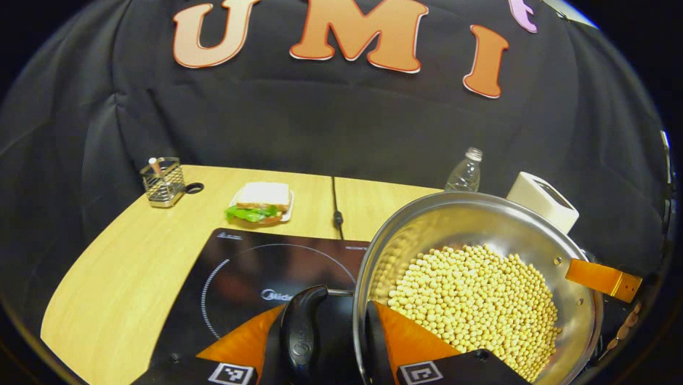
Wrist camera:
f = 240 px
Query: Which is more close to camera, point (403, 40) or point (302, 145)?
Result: Point (403, 40).
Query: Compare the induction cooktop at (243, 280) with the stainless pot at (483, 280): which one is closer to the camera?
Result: The stainless pot.
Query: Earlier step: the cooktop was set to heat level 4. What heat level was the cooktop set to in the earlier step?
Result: Heat level 4
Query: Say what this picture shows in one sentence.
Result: A gripper holds a metal pan of pale, round beans beside a black cooktop on a light wooden table, with a black cloth backdrop behind.
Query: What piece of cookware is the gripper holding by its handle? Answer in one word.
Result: Pan
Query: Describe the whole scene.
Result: A gripper with orange fingers holds the black handle of a metal pan filled with pale, round beans near a black cooktop. On the light wooden table behind it are a wire holder, a sandwich on a small white dish, a clear bottle and a white object. A black cloth with large decorative letters hangs in the background.
